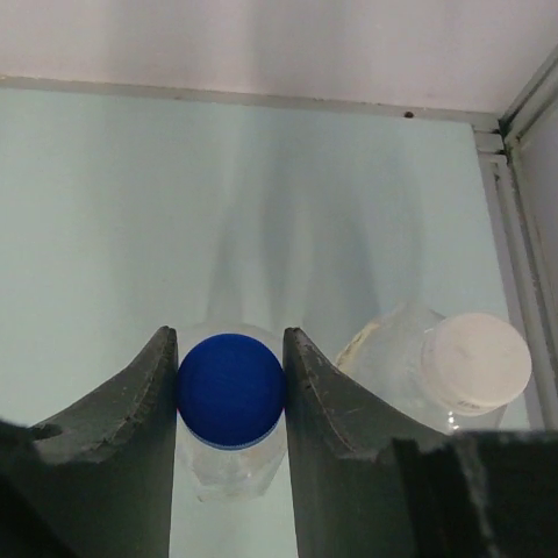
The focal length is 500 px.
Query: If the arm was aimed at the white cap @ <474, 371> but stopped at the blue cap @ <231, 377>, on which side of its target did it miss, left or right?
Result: left
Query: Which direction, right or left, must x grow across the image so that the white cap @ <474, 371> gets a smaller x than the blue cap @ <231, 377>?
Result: left
